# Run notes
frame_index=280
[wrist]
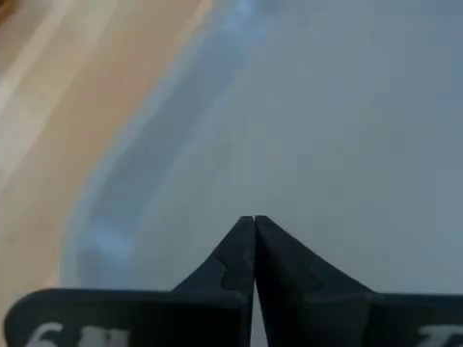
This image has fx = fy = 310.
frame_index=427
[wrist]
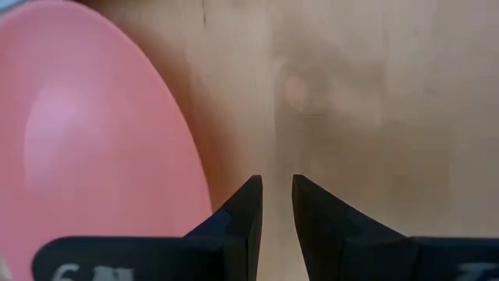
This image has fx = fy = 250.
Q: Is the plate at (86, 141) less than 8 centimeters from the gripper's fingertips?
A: no
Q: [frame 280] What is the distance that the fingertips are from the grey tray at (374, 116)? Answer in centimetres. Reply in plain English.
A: The gap between the jaw tips and the grey tray at (374, 116) is about 8.5 centimeters.
